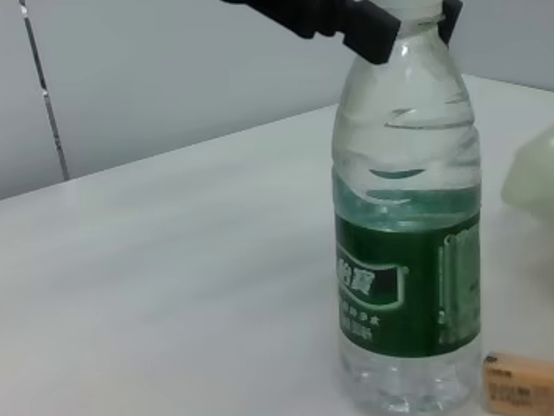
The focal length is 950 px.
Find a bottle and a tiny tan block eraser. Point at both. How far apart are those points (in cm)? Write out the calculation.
Bottle: at (407, 171), depth ≈ 36.6 cm
Tiny tan block eraser: at (524, 388), depth ≈ 37.3 cm
Difference in the image plane ≈ 9.7 cm
Depth difference = 37.3 − 36.6 = 0.7 cm
Straight-line distance = √(difference in the image plane² + depth difference²) = √(9.7² + 0.7²) = 9.7 cm
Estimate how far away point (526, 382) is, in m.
0.372
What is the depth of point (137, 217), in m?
0.721
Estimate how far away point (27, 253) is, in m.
0.691
